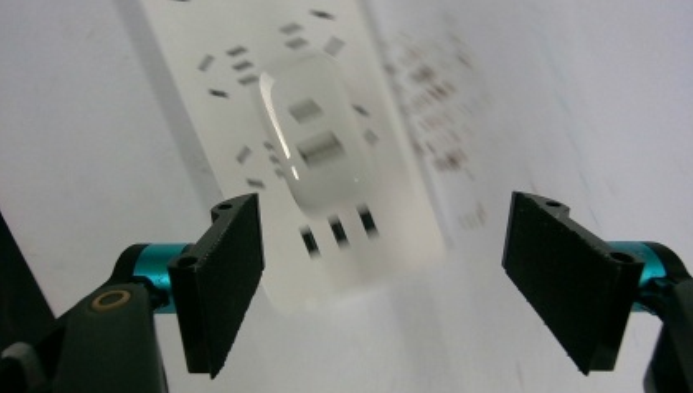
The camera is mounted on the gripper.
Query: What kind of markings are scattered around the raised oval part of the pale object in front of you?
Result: Small dark rectangular dashes
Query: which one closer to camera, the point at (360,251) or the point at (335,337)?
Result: The point at (360,251) is in front.
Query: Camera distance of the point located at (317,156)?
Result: Estimated at 15.7 cm.
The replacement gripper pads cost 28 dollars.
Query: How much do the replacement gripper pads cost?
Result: 28 dollars
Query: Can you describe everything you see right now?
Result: I see a blurry, pale, flat object with a glossy raised oval in its middle, dark dash-like marks around it and three dark slots near its lower end. It rests on a whitish surface with some brownish smudges to its right. Two black gripper fingers with teal parts reach in from the left and right.
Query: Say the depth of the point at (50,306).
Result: It's roughly 20.2 cm from the lens.
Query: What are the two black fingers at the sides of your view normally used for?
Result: Gripping and holding objects
